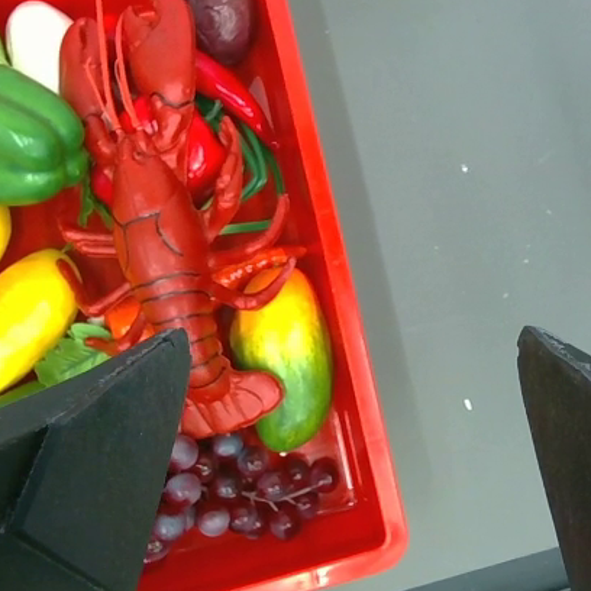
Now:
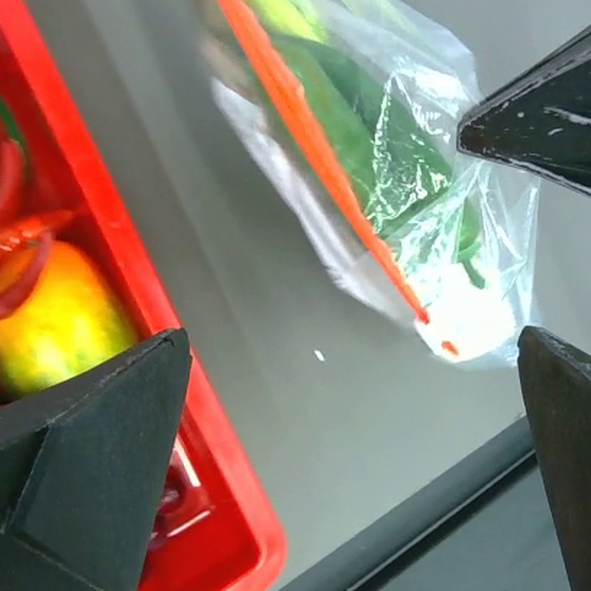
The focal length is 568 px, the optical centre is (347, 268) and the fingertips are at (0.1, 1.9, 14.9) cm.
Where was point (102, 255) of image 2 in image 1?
[320, 284]
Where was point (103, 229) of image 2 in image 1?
[327, 264]
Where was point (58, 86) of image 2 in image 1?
[318, 155]
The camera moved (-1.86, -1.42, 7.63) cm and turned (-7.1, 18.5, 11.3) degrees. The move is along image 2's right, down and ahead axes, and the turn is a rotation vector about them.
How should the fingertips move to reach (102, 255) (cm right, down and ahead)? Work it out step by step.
In image 1: (320, 284)
Lens distortion: small, but there's too little parallax to triangulate reliably
Depth ≈ 26.9 cm
Right of the camera = (x − centre x) × depth ÷ focal length = (102 − 347) × 26.9 ÷ 568 = -11.6 cm
Down from the camera = (y − centre y) × depth ÷ focal length = (255 − 268) × 26.9 ÷ 568 = -0.6 cm
From the fingertips = (right, down, depth) − fingertips = (-11.6, -0.6, 26.9) − (0.1, 1.9, 14.9) = (-11.7, -2.5, 12.0) cm
Would the fingertips close on that exact spot? no
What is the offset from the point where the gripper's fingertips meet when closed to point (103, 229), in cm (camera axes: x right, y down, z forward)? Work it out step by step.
In image 1: (327, 264)
Lens distortion: small, but there's too little parallax to triangulate reliably
Depth ≈ 25.2 cm
Right of the camera = (x − centre x) × depth ÷ focal length = (103 − 347) × 25.2 ÷ 568 = -10.8 cm
Down from the camera = (y − centre y) × depth ÷ focal length = (229 − 268) × 25.2 ÷ 568 = -1.7 cm
From the fingertips = (right, down, depth) − fingertips = (-10.8, -1.7, 25.2) − (0.1, 1.9, 14.9) = (-10.9, -3.6, 10.3) cm
Would the fingertips close on that exact spot? no
